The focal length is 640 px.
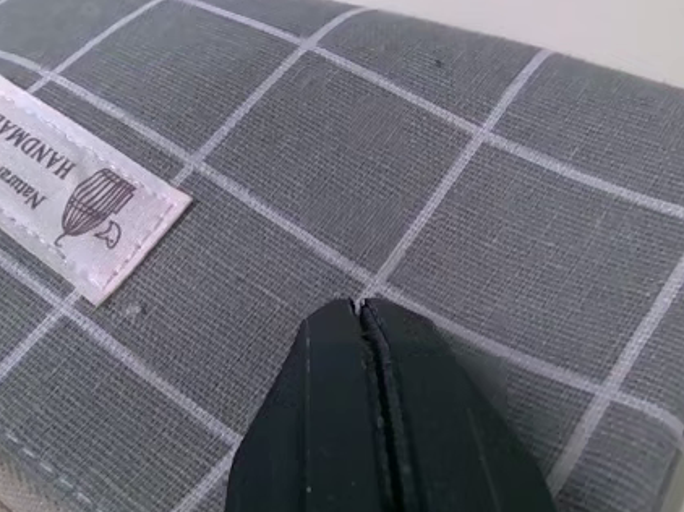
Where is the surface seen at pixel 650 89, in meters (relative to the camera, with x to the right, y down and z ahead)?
(0.058, -0.031, 0.126)

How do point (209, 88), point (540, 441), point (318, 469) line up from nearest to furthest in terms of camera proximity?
point (318, 469), point (540, 441), point (209, 88)

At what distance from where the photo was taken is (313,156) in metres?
0.119

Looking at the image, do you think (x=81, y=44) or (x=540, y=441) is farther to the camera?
(x=81, y=44)

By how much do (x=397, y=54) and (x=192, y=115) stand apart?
4.4 cm

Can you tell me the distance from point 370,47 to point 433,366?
3.15 inches

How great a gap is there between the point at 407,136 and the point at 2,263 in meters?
0.076

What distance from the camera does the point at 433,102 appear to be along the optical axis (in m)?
0.126

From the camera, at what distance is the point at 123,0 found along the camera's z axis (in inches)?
6.03

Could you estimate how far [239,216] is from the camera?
0.368 ft

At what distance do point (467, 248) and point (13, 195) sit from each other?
3.27 inches

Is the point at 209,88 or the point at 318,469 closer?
the point at 318,469

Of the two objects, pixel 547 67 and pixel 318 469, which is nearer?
pixel 318 469

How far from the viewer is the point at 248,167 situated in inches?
4.64

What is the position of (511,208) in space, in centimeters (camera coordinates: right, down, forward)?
(2.8, -0.8, 11.0)

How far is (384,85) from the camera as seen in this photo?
129 millimetres

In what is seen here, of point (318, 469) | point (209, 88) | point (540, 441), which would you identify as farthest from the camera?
point (209, 88)

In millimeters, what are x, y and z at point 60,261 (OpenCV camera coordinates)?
(-49, 1, 107)

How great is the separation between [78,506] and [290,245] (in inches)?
2.03

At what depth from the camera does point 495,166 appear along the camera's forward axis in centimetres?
11.6

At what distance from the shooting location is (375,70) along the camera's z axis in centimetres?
13.1

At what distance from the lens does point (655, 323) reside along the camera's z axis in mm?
96

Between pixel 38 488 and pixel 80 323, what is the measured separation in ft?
0.087
